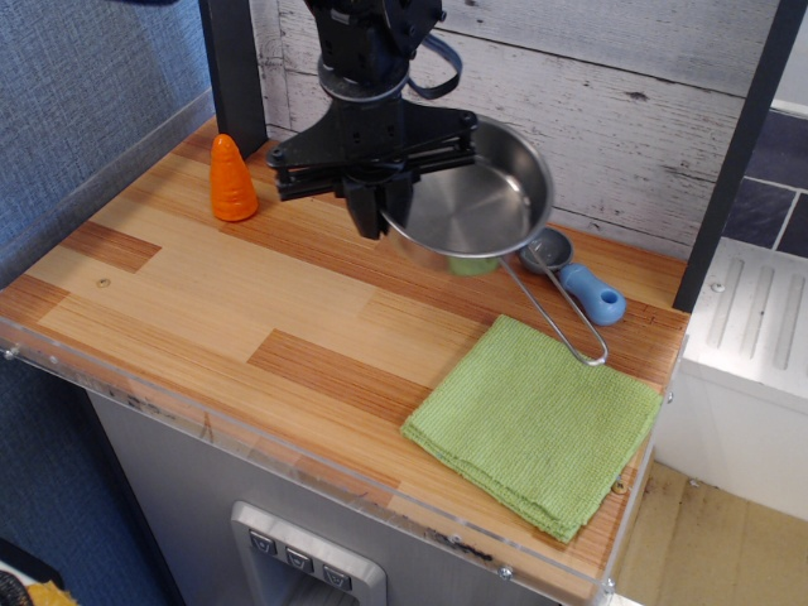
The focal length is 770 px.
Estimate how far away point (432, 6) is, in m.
0.317
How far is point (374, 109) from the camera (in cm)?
34.0
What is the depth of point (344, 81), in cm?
32.7
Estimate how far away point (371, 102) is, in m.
0.324
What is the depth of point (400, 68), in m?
0.328
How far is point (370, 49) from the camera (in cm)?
30.5
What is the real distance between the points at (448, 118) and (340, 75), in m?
0.067
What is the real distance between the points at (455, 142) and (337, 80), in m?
0.083
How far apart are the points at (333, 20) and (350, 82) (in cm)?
3.0
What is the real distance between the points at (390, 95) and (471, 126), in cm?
5.8
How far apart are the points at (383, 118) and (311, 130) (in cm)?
4.6
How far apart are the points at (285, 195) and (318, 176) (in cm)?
2.0
